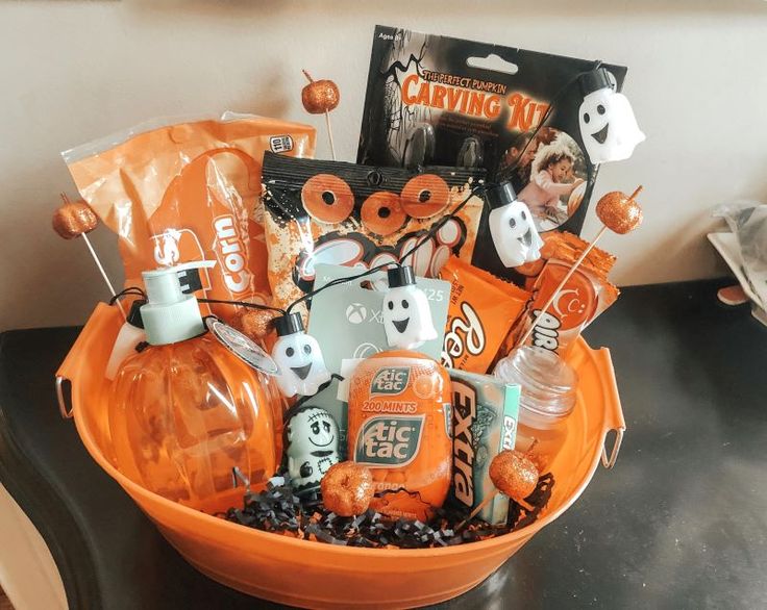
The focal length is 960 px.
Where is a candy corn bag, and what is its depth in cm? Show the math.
Position in the image: (190, 197)
Edge pixels: (73, 176), (261, 209)
Apparent span = sqrt((261 - 73)**2 + (209 - 176)**2) = 191 px
True span ~ 13.4 cm
Depth = focal length * true span / apparent span = 960 * 13.4 / 191 = 67.4 cm
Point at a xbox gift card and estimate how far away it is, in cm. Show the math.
Position in the image: (361, 328)
Edge pixels: (313, 403), (417, 278)
Apparent span = sqrt((417 - 313)**2 + (403 - 278)**2) = 163 px
True span ~ 11.4 cm
Depth = focal length * true span / apparent span = 960 * 11.4 / 163 = 67.1 cm
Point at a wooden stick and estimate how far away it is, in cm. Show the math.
Position in the image: (569, 275)
Edge pixels: (517, 344), (640, 185)
Apparent span = sqrt((640 - 517)**2 + (344 - 185)**2) = 201 px
True span ~ 13.7 cm
Depth = focal length * true span / apparent span = 960 * 13.7 / 201 = 65.4 cm
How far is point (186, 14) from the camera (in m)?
0.657
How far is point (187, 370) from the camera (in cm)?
60.3
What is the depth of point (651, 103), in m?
0.756
